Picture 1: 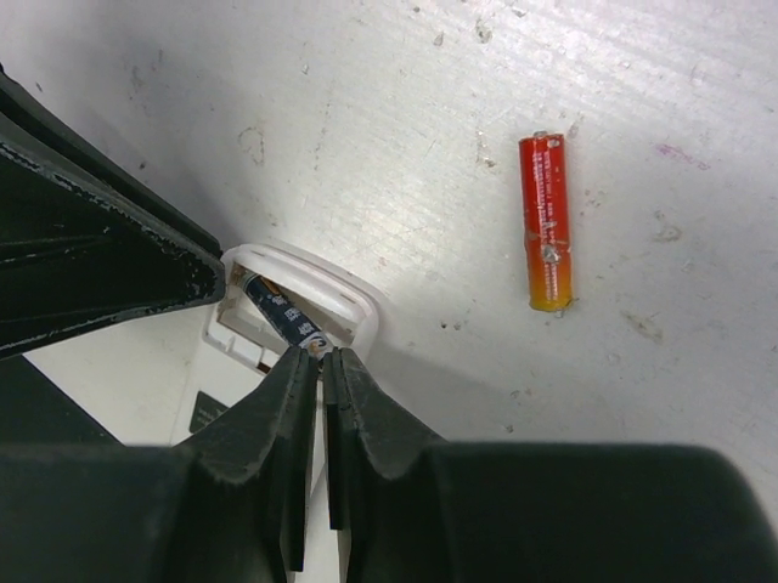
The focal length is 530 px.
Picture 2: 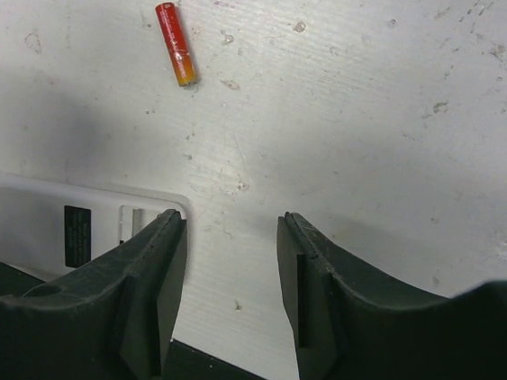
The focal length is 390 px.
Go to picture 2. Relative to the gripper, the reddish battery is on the left.
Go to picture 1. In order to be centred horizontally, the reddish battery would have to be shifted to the left.
